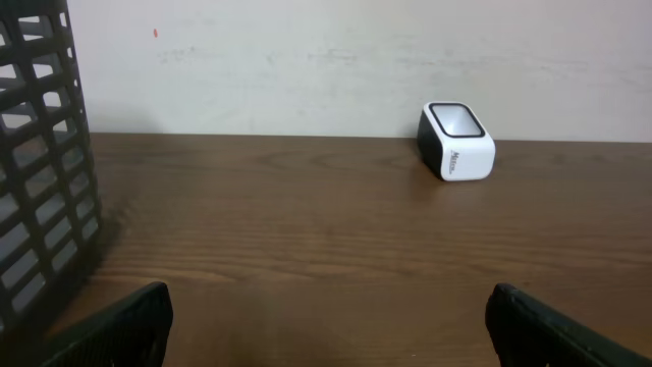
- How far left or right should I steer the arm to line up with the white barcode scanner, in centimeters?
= right by 18.4
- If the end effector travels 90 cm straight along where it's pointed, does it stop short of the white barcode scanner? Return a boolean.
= False
